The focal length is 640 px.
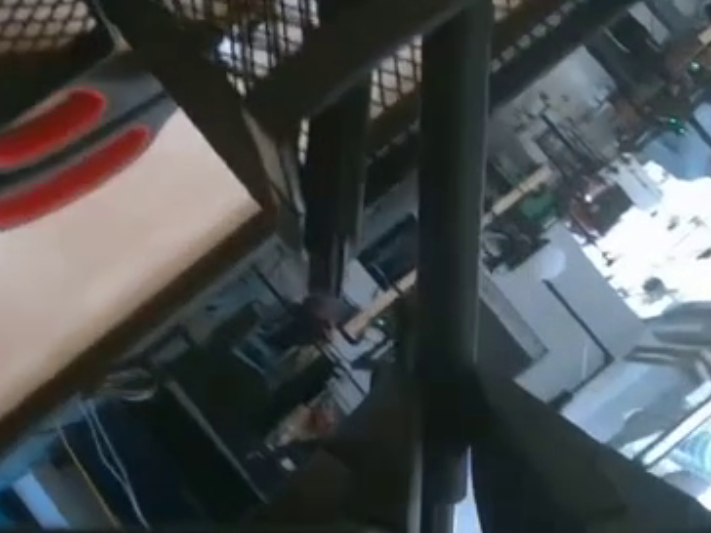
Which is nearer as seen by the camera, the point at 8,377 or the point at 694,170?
the point at 8,377

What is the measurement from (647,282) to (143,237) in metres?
3.557

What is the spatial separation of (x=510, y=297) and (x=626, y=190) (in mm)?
852

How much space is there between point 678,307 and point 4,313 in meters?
3.748

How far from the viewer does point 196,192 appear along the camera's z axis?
1.102ft

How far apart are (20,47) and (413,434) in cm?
15.6

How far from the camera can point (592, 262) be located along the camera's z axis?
3.492 metres

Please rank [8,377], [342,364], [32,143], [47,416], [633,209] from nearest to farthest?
1. [32,143]
2. [8,377]
3. [47,416]
4. [342,364]
5. [633,209]

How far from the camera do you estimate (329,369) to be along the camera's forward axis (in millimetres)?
3144

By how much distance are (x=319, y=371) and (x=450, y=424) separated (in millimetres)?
3100

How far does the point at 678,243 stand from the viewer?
11.203 feet

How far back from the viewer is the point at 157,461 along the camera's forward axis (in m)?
3.207

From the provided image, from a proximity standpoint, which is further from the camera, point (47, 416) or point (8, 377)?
point (47, 416)

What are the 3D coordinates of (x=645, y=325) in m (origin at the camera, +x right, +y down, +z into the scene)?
(1.602, 0.324, 3.465)

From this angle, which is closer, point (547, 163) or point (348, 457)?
point (348, 457)

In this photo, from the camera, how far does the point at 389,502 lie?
6.0cm

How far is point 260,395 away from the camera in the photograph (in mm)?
3171

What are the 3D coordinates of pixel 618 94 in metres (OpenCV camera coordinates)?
(1.434, -0.935, 3.473)

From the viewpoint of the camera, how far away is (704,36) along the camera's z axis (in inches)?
130.29

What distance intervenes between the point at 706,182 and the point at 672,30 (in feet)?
2.706

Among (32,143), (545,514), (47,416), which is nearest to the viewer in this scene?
(545,514)

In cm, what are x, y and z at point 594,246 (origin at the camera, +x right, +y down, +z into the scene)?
(132.1, -10.6, 349.0)

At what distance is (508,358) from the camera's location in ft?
11.578
